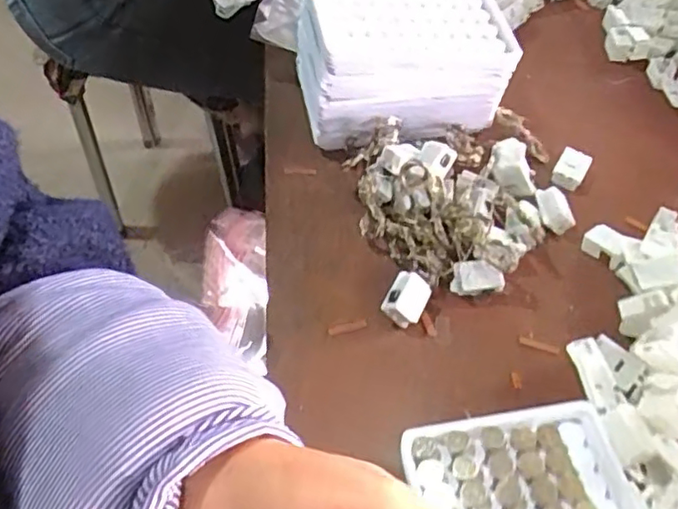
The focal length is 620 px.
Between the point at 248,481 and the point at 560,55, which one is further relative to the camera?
the point at 560,55

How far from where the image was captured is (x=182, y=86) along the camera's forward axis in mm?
886

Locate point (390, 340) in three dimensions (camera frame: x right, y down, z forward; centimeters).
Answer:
(2.9, 4.9, 35.4)

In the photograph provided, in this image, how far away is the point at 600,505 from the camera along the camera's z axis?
275 mm

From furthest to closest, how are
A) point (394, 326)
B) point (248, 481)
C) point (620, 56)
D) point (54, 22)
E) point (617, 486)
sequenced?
point (54, 22), point (620, 56), point (394, 326), point (617, 486), point (248, 481)

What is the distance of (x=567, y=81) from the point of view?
511 mm

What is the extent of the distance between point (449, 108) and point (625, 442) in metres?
0.237

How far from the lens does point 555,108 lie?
49.7 cm

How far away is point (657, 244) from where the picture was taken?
1.251 ft

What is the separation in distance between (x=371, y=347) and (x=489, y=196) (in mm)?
129

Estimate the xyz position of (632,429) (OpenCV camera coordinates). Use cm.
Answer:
(13.9, 8.3, 29.9)

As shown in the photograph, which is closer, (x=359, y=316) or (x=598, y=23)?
(x=359, y=316)

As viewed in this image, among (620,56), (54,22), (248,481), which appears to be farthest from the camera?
(54,22)

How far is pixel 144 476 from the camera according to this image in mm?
202

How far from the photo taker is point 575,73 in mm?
517

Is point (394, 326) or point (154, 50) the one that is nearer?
point (394, 326)

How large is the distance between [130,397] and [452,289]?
0.207 m

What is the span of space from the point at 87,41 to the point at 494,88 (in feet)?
2.086

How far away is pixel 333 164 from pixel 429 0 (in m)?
0.133

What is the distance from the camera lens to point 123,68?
864 mm

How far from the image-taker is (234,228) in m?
0.864

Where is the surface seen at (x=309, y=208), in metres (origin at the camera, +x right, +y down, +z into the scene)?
(-0.019, -0.031, 0.410)

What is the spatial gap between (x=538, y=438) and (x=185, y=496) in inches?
6.58
